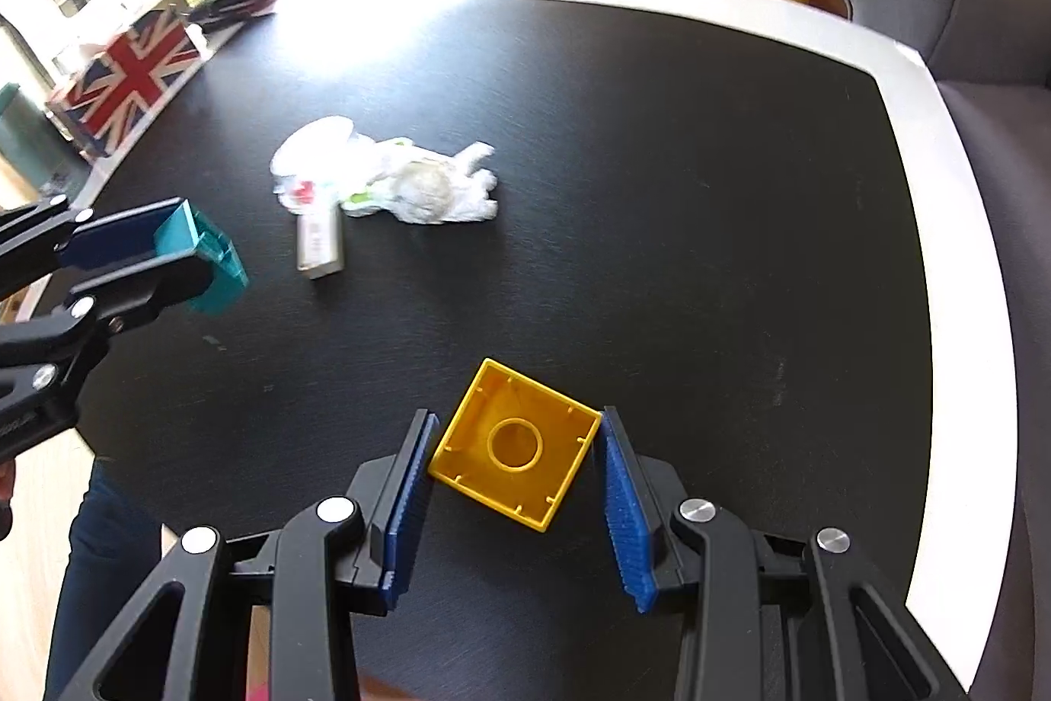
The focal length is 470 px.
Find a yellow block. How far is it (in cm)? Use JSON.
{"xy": [514, 444], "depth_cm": 10.8}
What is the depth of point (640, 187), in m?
0.22
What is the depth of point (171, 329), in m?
0.22
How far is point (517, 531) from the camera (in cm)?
16.1
